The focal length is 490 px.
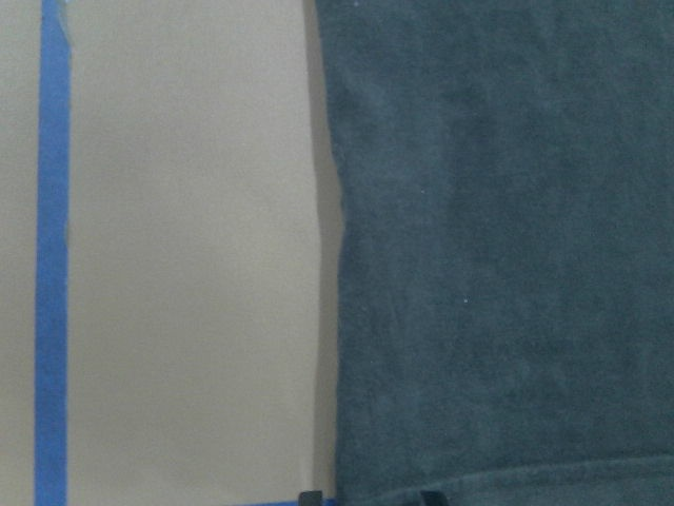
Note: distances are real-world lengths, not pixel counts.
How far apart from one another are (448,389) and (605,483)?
6.4 cm

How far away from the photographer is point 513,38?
18.1cm

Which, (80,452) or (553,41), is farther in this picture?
(553,41)

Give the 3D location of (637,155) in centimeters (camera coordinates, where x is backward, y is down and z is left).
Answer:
(-18.1, -3.7, -11.1)

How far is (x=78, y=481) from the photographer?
157mm

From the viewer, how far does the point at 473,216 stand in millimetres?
174

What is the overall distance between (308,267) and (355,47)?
7.9 centimetres

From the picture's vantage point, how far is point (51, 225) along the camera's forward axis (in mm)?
162

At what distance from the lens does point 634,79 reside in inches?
7.20

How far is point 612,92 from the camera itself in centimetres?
18.2

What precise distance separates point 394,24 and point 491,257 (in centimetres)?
9.0

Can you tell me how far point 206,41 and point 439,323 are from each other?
127 millimetres

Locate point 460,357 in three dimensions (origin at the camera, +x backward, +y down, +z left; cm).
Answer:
(-16.9, 3.5, -4.2)

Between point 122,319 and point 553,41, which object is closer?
point 122,319

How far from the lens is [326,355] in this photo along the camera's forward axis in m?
0.17

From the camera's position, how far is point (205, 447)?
16.1 centimetres

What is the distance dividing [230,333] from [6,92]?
0.11 meters

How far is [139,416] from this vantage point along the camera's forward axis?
160mm

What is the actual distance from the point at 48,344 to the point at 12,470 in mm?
41

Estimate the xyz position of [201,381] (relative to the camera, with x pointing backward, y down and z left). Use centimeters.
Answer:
(-16.2, 4.1, 4.5)
